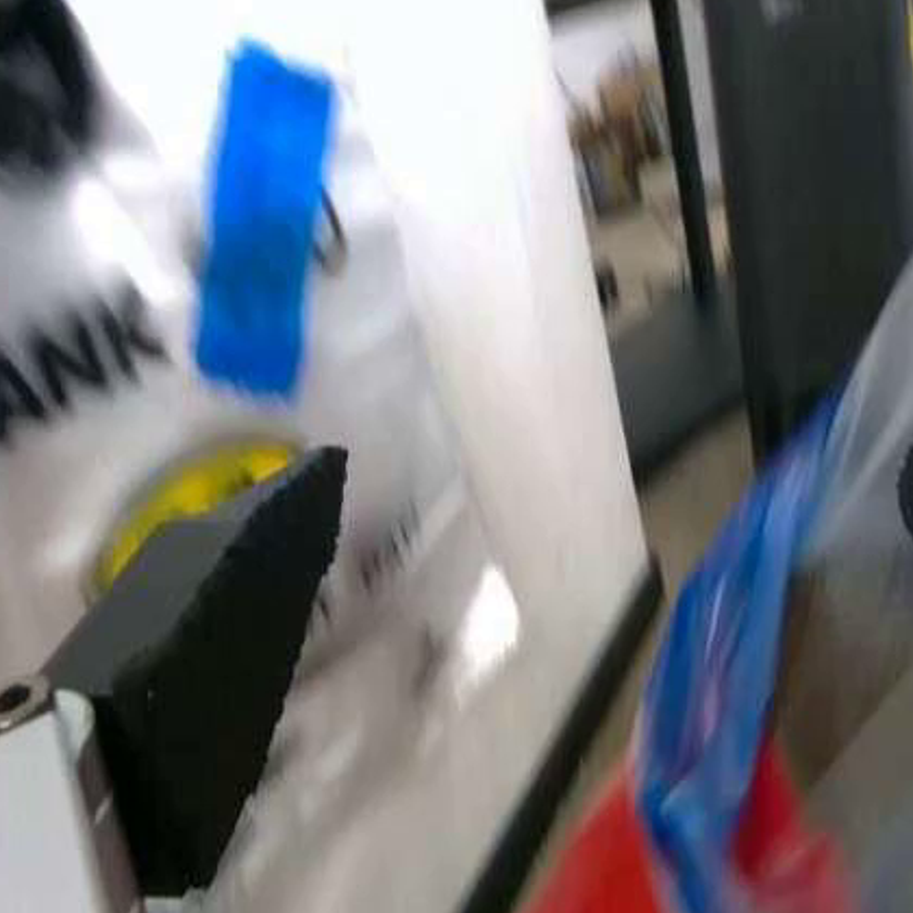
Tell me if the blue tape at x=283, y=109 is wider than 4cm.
yes
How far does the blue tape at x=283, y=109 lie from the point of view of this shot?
36.4cm
